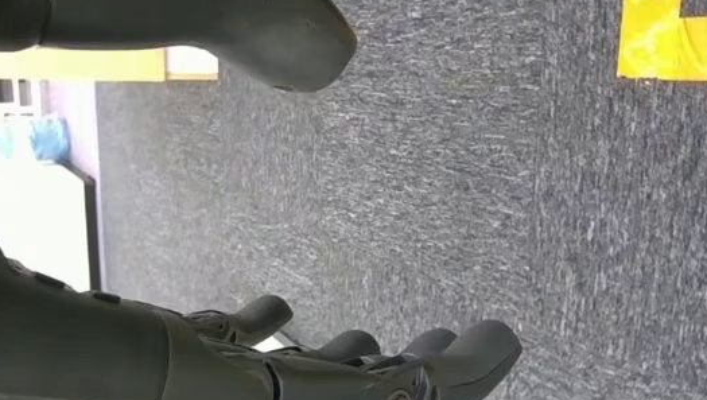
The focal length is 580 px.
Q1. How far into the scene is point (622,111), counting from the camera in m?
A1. Roughly 0.586 m from the viewpoint.

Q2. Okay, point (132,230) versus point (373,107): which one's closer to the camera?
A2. The closer one is point (373,107).

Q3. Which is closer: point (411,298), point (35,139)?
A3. Point (411,298), I think.

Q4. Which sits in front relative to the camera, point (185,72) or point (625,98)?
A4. Closer: point (625,98)

